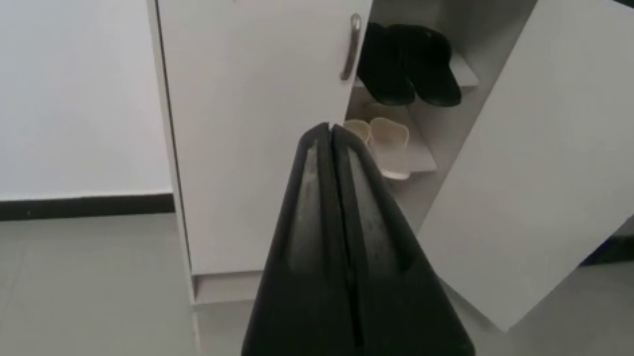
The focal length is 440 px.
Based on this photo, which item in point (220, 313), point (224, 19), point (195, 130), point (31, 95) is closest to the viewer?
point (224, 19)

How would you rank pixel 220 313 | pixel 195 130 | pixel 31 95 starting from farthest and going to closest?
pixel 220 313, pixel 31 95, pixel 195 130

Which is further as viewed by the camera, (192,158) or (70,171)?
(70,171)

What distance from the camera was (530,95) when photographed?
2.192 feet

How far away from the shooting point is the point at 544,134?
678mm

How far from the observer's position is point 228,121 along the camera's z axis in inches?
24.23

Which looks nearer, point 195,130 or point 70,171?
point 195,130

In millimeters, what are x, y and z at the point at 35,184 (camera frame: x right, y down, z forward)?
(-689, 15, 1028)

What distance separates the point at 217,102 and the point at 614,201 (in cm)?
58.0

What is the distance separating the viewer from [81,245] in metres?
1.085

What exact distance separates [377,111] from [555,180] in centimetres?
40.5

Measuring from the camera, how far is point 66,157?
3.235ft

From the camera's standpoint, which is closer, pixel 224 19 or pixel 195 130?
pixel 224 19

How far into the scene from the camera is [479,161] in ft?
2.578

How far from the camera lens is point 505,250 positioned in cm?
82.4

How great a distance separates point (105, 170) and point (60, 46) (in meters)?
0.347

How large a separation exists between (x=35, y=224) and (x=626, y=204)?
1.257 metres

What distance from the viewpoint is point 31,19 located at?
2.419 ft

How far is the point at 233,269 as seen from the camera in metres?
0.937

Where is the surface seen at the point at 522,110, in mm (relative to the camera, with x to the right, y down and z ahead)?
(316, -106, 688)

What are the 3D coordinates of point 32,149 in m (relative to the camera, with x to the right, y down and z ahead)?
(-0.646, -0.065, 0.951)

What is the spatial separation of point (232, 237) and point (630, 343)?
3.516ft

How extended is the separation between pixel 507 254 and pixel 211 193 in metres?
0.548
